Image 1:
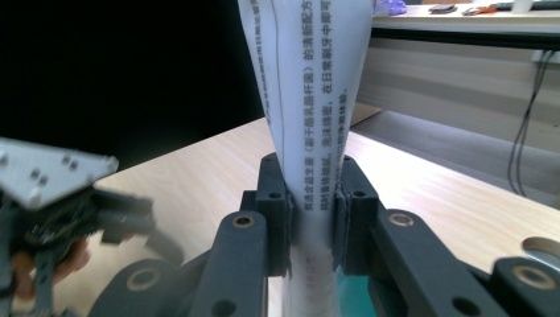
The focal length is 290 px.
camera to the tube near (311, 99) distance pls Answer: 65 millimetres
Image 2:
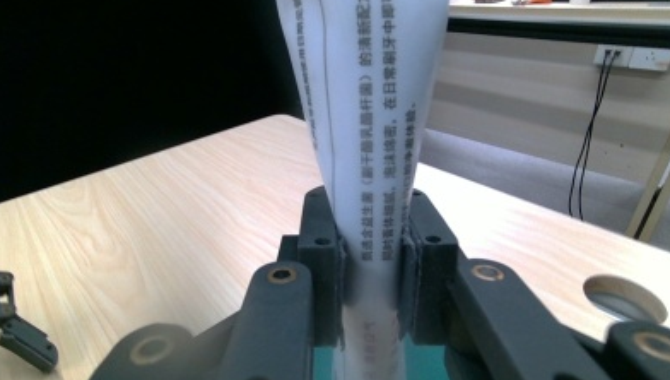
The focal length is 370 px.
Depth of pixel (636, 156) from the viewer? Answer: 1191 millimetres
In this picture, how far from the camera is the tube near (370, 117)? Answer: 65 millimetres
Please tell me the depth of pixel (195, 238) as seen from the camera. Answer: 363 millimetres
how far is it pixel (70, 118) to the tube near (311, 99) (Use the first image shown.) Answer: 924 millimetres
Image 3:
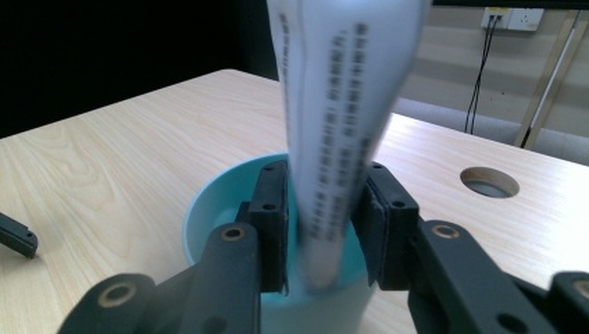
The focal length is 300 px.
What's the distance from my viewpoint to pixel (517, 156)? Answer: 320 millimetres
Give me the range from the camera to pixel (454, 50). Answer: 1265 millimetres
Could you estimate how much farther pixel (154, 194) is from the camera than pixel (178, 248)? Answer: 65 millimetres
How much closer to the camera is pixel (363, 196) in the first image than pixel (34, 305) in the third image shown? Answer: 133 millimetres
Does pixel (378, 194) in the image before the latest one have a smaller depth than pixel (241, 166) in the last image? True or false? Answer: true
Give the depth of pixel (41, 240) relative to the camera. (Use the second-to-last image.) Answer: 373 millimetres
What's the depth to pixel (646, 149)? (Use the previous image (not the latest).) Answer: 1166 millimetres
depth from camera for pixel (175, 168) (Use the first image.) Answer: 535 millimetres
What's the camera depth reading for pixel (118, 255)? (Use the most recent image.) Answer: 241 millimetres
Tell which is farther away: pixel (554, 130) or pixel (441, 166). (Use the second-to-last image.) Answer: pixel (441, 166)
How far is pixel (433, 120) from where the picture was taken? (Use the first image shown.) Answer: 1540 millimetres
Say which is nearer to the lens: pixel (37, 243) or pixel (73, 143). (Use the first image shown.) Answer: pixel (37, 243)
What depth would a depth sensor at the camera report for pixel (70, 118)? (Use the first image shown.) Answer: 779 millimetres
